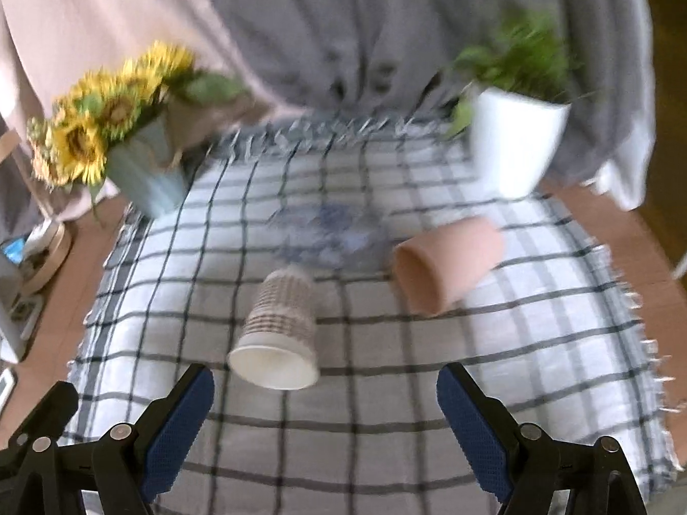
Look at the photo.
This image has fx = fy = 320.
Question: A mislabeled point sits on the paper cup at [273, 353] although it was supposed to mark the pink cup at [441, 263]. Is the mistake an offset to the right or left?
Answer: left

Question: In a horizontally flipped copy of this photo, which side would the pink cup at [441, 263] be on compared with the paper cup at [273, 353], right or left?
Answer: left

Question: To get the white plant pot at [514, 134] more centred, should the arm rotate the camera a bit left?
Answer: no

